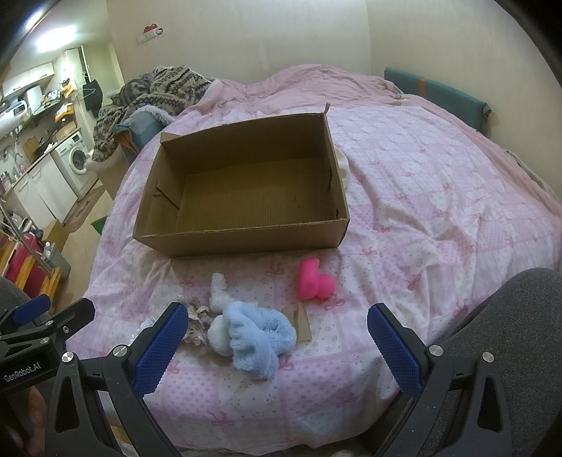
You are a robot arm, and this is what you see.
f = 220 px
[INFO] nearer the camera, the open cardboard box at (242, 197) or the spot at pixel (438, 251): the spot at pixel (438, 251)
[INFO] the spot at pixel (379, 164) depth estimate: 0.433 m
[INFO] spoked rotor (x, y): can't see any spoked rotor
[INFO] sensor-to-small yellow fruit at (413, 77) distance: no small yellow fruit visible
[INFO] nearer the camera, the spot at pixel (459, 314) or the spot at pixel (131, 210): the spot at pixel (459, 314)
